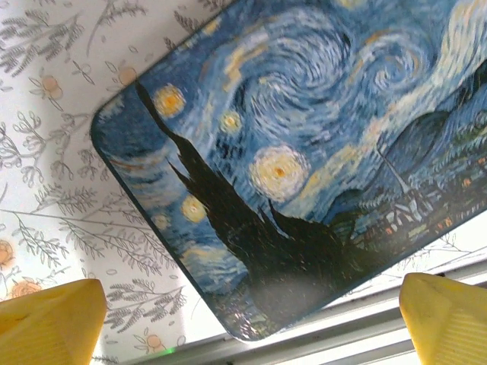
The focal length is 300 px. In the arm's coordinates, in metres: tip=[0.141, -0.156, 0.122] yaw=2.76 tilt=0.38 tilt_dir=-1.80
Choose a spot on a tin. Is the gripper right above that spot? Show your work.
Tin: at (304, 152)
Spot straight below the gripper: (256, 255)
Error right in the image ≈ 0.021 m
Error up in the image ≈ 0.045 m
Image right, in the arm's axes = (cos(yaw), sin(yaw)) = (cos(2.76), sin(2.76)) = (-0.928, 0.372)
Image up, in the arm's axes = (-sin(yaw), cos(yaw)) = (-0.372, -0.928)
Move = error right × image right + error up × image up = 0.021 × (-0.928, 0.372) + 0.045 × (-0.372, -0.928) = (-0.036, -0.034) m
Target = tip + move = (0.141, -0.156) + (-0.036, -0.034) = (0.105, -0.190) m
Length of the move = √((-0.036)² + (-0.034)²) = 0.050 m
Lined up (within 0.02 m)? 0.050 ≥ 0.02, so no
